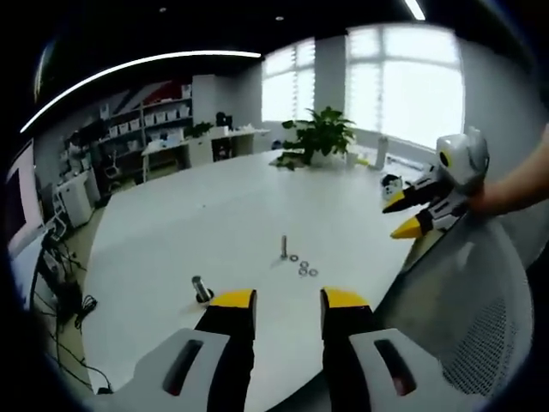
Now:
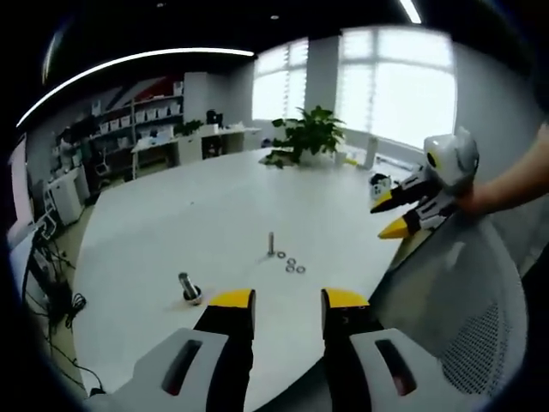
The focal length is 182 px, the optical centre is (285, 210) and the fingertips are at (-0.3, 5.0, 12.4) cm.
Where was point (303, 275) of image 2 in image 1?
[315, 278]
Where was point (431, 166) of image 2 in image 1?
[443, 165]
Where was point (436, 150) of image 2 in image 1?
[448, 149]
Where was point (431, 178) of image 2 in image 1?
[442, 179]
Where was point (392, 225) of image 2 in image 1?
[405, 224]
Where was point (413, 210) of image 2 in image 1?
[426, 210]
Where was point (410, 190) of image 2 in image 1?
[422, 190]
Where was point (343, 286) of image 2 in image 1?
[348, 286]
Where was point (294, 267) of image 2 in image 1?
[307, 270]
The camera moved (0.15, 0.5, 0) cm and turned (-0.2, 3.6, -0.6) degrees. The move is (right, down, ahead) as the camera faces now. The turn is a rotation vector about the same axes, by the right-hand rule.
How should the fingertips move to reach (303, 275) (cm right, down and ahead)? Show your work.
In image 1: (315, 278)
Lens distortion: small
Corrected for the turn = (315, 278) rotated by (0.2, -3.6, 0.6) degrees = (303, 277)
Shift in y = 277 - 275 = 2 px, too small to triangulate
Estimated depth ≈ 34.6 cm
Right of the camera ≈ 3.5 cm
Down from the camera ≈ 13.1 cm
Offset = (right, down, depth) - fingertips = (3.5, 13.1, 34.6) - (-0.3, 5.0, 12.4) = (3.8, 8.1, 22.2) cm
Between the fingers? no
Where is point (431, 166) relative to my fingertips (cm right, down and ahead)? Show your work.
In image 1: (443, 165)
Lens distortion: too large to triangulate
Estimated depth ≈ 18.8 cm
Right of the camera ≈ 20.2 cm
Down from the camera ≈ -6.1 cm
Offset = (right, down, depth) - fingertips = (20.2, -6.1, 18.8) - (-0.3, 5.0, 12.4) = (20.5, -11.1, 6.4) cm
Between the fingers? no
